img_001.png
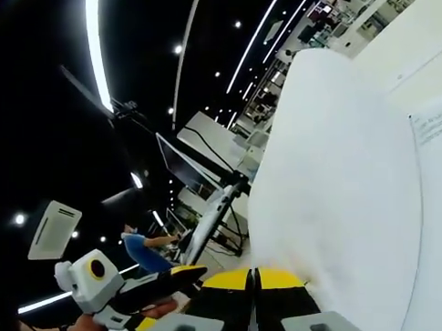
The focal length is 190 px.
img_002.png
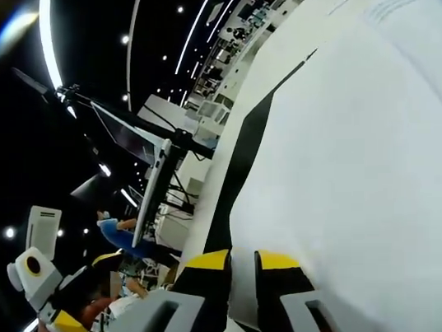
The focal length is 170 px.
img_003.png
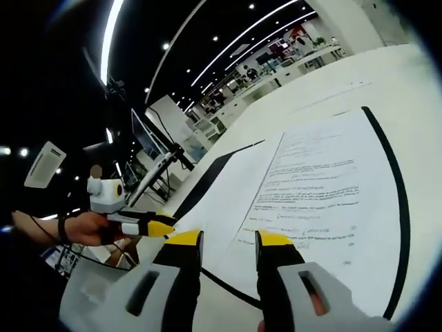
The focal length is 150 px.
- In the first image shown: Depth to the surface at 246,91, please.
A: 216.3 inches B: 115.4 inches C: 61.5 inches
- A
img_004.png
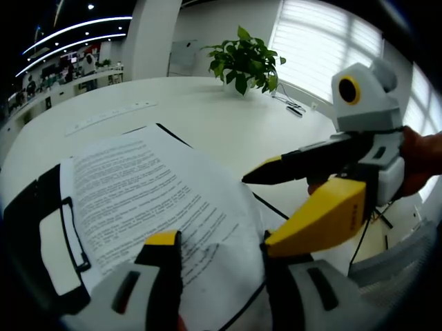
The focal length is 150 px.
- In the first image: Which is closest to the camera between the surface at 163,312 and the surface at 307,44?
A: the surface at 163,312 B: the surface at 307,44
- A
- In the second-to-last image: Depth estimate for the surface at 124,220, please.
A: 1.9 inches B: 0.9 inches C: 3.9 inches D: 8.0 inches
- D
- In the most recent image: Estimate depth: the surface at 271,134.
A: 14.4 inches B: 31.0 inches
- A
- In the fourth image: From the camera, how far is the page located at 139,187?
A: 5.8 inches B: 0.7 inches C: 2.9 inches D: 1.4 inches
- A
